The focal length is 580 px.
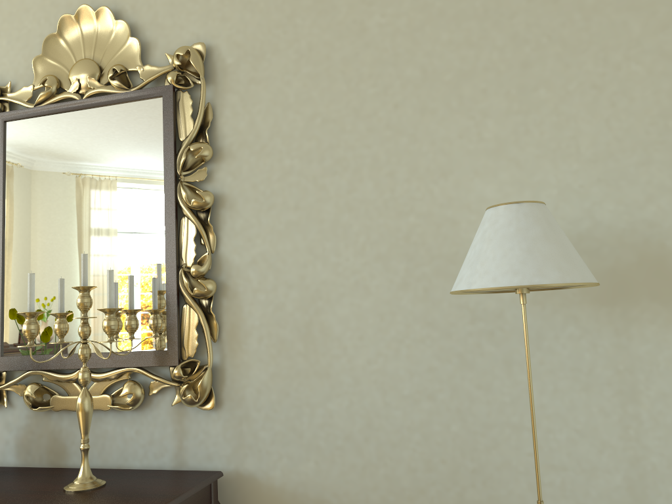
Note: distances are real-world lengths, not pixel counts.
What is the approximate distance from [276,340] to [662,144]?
4.58ft

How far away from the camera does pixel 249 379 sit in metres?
2.06

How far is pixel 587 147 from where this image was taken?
6.05 feet

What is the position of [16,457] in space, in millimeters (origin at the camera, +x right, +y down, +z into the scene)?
(-1250, 803, 2279)

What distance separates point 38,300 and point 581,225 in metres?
1.99

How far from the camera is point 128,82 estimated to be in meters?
2.28

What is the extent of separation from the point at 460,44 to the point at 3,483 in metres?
2.14

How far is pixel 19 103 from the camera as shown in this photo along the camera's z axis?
2384 millimetres

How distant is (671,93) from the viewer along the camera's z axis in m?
1.80

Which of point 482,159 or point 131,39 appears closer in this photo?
point 482,159

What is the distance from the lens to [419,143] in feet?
6.51

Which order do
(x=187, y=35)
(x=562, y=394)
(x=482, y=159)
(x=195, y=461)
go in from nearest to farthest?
1. (x=562, y=394)
2. (x=482, y=159)
3. (x=195, y=461)
4. (x=187, y=35)

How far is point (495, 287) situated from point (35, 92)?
2.06 meters

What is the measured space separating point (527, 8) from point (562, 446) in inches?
55.7

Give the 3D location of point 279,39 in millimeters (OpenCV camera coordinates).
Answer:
(-210, -787, 2156)

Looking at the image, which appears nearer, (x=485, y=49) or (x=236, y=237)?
(x=485, y=49)

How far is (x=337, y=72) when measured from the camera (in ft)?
6.84

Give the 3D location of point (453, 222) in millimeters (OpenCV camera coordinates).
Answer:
(389, -97, 1931)

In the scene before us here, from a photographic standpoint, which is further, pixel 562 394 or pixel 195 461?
pixel 195 461

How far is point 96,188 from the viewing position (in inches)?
88.2

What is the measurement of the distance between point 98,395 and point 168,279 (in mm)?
520

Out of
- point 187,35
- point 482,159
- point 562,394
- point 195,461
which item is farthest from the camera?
point 187,35

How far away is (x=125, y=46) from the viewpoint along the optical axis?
2.30 metres
